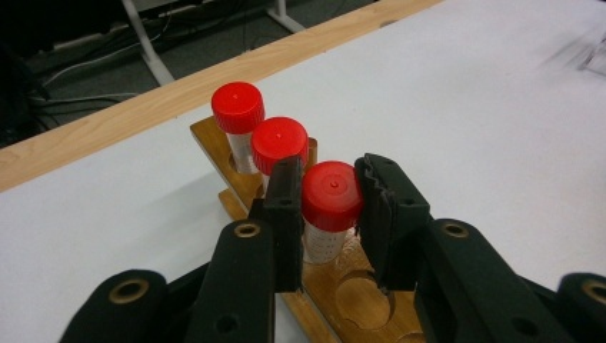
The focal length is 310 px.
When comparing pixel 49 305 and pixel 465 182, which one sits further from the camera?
pixel 465 182

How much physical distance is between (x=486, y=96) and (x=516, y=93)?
3.3 cm

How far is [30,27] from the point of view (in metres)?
1.52

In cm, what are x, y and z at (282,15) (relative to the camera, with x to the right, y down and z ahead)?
(-10.7, -85.8, 169.1)

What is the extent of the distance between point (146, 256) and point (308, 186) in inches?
7.28

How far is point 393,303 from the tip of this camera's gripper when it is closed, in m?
0.05

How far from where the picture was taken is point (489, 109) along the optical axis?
311 millimetres

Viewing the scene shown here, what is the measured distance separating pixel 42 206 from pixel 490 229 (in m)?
0.35

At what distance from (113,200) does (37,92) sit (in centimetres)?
157.5

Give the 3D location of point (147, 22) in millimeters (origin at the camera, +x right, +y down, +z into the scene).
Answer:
(-866, -841, 1729)

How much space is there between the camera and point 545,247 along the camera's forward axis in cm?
21.5

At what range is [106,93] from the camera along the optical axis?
1383 millimetres

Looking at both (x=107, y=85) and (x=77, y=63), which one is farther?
(x=77, y=63)

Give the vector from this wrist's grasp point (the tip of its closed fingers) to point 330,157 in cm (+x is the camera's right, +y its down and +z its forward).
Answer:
(1.5, -1.9, 16.3)

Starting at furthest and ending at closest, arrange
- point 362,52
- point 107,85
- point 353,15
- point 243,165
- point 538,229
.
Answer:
point 107,85 > point 353,15 > point 362,52 > point 538,229 > point 243,165

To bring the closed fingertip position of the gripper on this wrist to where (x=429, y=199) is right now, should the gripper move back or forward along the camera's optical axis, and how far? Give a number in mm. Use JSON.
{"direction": "forward", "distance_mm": 132}

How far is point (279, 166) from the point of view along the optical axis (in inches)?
3.47

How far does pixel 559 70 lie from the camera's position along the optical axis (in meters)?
0.35

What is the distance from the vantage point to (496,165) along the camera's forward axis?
0.26 meters

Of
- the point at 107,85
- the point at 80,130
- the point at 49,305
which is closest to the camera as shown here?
the point at 49,305

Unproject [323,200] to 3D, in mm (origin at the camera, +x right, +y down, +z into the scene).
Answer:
(6, 8, 85)

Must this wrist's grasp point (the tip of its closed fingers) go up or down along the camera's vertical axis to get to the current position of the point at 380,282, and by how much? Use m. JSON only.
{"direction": "down", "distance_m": 0.022}

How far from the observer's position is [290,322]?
183 mm

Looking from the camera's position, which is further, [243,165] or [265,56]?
[265,56]

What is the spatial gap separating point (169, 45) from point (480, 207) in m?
1.78

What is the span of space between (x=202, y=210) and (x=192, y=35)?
5.667 ft

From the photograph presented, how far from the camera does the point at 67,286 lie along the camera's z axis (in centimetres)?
21.0
